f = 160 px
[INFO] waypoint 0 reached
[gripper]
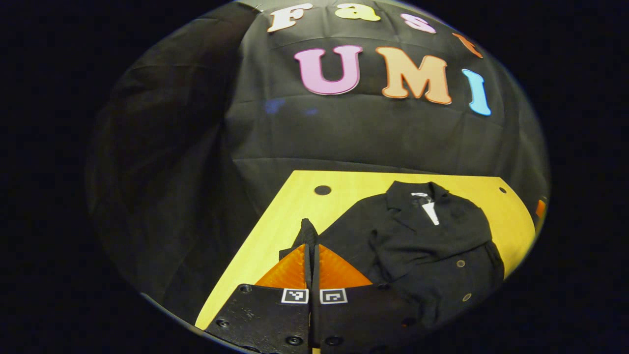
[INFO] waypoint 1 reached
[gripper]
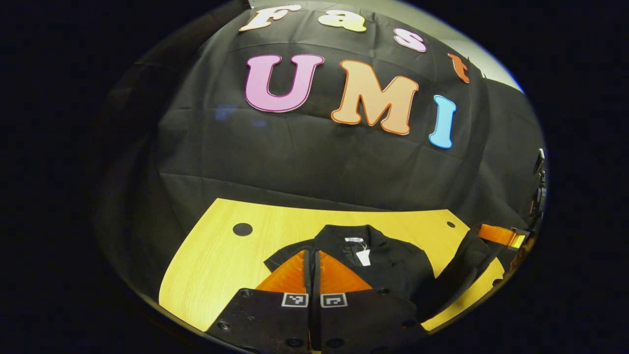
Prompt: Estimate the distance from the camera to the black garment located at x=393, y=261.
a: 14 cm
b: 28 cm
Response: b

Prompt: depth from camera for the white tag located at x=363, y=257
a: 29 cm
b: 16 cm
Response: a

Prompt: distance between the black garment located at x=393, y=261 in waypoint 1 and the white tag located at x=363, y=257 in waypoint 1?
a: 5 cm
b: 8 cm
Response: b

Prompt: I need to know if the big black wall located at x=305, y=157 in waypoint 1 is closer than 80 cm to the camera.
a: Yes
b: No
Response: a

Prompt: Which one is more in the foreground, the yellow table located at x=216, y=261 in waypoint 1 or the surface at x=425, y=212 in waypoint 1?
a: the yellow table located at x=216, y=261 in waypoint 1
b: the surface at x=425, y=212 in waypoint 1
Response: a

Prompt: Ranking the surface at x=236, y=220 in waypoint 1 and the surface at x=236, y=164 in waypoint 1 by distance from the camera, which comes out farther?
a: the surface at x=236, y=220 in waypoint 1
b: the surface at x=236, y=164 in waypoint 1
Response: b

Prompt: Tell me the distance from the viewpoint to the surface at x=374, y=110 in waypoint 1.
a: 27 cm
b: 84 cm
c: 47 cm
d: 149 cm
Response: c

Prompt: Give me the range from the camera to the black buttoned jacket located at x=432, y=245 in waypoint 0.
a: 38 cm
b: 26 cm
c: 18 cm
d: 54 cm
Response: c

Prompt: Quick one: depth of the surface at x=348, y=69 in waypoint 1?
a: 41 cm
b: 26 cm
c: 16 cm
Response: a

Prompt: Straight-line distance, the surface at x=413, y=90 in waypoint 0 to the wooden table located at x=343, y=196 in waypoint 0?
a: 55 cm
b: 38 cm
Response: a

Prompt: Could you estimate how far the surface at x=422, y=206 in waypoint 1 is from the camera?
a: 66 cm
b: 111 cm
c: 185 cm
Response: a

